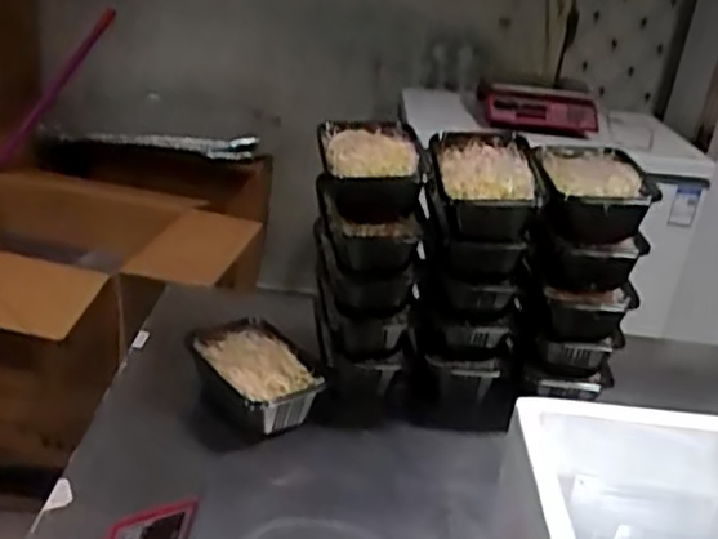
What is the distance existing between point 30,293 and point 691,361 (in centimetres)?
121.3

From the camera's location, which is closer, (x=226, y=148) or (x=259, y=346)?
(x=259, y=346)

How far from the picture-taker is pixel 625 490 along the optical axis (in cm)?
80.0

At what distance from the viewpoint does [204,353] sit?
101.6cm

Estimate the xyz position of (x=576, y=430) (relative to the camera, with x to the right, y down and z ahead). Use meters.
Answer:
(0.208, 0.153, 0.780)

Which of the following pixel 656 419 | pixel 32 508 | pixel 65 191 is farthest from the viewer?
pixel 65 191

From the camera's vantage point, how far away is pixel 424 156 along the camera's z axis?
38.59 inches

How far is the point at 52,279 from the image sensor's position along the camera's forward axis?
1599 millimetres

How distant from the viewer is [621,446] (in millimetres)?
789

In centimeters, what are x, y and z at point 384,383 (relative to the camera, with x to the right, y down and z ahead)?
(3.4, 14.9, 106.4)

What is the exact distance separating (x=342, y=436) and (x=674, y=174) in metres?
1.586

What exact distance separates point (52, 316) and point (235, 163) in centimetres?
109.3

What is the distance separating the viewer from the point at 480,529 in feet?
2.871

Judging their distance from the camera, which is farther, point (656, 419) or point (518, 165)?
point (518, 165)

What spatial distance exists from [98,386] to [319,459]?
0.931m

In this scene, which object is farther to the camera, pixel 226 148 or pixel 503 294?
pixel 226 148

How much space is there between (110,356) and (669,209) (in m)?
1.662

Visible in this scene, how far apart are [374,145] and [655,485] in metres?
0.512

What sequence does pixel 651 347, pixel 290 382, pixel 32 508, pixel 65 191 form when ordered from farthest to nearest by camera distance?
pixel 65 191, pixel 32 508, pixel 651 347, pixel 290 382

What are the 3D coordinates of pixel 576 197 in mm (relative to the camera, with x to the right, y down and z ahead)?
(249, -82, 937)

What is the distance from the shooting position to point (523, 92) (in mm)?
2368

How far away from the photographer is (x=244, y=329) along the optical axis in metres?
1.069

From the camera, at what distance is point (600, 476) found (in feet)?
2.617
